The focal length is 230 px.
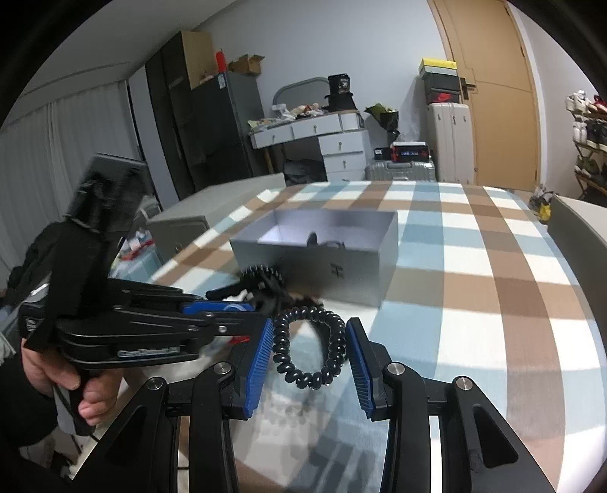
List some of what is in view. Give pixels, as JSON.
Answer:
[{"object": "black spiral hair tie", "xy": [309, 351]}]

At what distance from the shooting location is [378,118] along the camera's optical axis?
157.7cm

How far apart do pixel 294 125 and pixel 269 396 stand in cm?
187.1

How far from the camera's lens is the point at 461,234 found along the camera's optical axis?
0.30 metres

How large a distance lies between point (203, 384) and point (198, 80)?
9.011ft

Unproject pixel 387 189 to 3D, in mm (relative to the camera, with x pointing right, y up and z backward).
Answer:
(192, 181, -536)

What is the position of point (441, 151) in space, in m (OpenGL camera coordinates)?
(0.902, 0.766, -1.285)

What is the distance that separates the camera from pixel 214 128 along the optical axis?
1.82 m

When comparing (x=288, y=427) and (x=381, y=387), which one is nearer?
(x=381, y=387)

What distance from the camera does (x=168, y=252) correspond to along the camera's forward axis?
71.3cm

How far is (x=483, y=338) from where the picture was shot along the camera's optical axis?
0.502 ft

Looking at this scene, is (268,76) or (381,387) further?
(268,76)

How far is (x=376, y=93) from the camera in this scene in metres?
1.59

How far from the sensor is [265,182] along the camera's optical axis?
2.252 ft

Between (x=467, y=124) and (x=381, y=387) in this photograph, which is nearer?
(x=381, y=387)

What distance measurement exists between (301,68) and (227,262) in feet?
7.37

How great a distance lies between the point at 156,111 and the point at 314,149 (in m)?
2.06

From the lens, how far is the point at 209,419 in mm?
51
